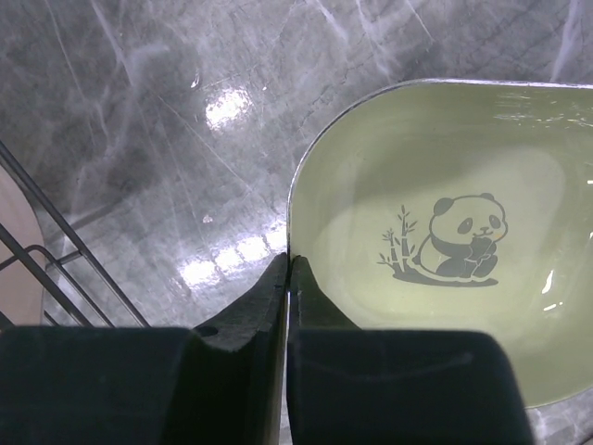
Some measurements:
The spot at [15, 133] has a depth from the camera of 17.1 cm.
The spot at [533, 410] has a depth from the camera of 3.0 cm.
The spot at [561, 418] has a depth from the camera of 21.8 cm.
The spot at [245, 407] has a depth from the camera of 6.1 cm.
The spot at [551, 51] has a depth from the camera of 13.5 cm.
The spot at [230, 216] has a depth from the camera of 17.9 cm.
